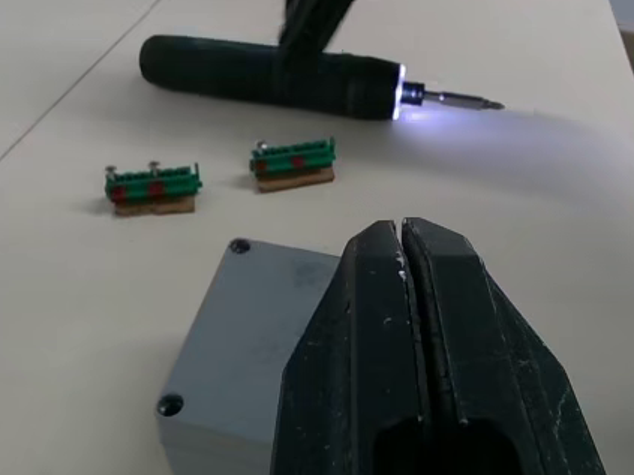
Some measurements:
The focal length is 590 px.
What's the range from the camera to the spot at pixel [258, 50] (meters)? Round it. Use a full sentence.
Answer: Looking through the camera, the spot at pixel [258, 50] is about 0.38 meters away.
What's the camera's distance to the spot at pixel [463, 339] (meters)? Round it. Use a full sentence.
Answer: The depth of the spot at pixel [463, 339] is 0.06 meters.
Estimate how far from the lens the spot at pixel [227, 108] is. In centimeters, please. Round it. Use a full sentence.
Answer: The camera sees the spot at pixel [227, 108] at a depth of 39 centimeters.
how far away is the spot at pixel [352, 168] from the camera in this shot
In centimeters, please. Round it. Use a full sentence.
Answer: The estimated depth of the spot at pixel [352, 168] from the camera is 35 centimeters.
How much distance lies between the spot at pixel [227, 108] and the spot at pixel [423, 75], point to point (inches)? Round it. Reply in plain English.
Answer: Straight-line distance, the spot at pixel [227, 108] to the spot at pixel [423, 75]: 6 inches.
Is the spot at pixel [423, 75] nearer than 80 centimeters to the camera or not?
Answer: Yes
